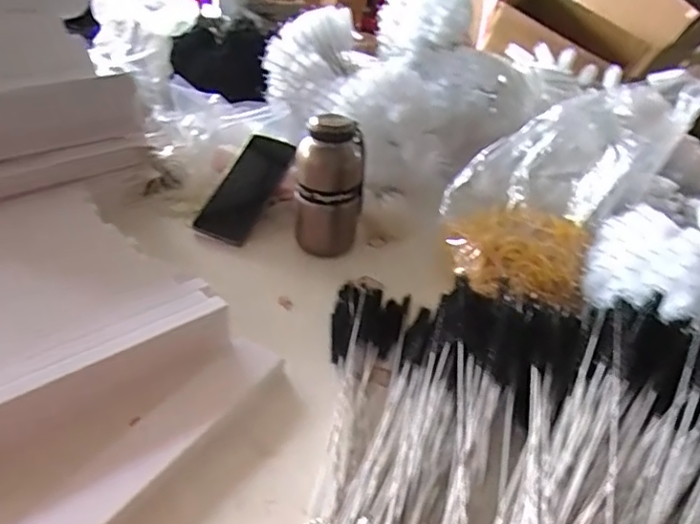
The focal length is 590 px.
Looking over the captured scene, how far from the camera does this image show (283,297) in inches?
25.65

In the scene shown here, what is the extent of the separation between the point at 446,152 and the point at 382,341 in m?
0.342

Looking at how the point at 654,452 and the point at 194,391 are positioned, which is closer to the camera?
the point at 654,452

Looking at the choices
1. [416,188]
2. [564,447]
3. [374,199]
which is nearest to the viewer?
[564,447]

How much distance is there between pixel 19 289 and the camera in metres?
0.627

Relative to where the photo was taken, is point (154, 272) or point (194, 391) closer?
point (194, 391)

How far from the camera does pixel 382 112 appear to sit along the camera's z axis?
74.2 cm

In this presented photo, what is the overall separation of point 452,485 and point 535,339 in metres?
0.145

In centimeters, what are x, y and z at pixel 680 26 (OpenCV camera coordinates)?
(104.9, -74.9, 187.8)

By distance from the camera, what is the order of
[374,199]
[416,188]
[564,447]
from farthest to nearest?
[416,188], [374,199], [564,447]

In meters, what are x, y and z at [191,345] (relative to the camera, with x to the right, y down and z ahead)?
(-0.140, 0.074, 0.525)

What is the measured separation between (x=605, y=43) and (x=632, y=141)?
59.79 inches

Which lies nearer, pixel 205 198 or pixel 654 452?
pixel 654 452

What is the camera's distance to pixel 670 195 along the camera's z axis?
0.686 metres

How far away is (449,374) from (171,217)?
45.2 cm

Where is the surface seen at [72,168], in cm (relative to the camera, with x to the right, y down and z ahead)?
(-34.2, -11.5, 72.8)

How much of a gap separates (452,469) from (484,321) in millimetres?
138

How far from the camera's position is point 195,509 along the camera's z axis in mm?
435

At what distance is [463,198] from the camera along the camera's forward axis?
2.264 feet

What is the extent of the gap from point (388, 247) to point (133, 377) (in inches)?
13.79

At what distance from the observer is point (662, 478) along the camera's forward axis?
0.390m

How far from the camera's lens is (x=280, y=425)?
0.499 meters

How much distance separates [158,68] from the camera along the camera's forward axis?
1.146 m
